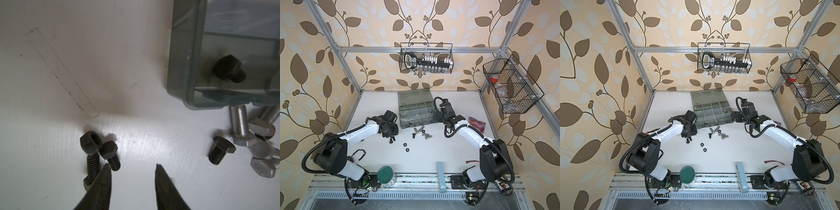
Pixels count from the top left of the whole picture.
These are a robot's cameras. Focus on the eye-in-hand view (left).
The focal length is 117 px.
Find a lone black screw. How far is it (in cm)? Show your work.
Location: (220, 150)
Edge pixels: (208, 157), (228, 141)
Size in pixels = sqrt((228 - 208)^2 + (157 - 141)^2) = 26 px
Actual size: about 3.3 cm
Distance = focal length * actual size / size in pixels = 117 * 3.3 / 26 = 14.8 cm
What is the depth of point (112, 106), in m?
0.13
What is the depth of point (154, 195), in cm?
16.6
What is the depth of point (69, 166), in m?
0.13
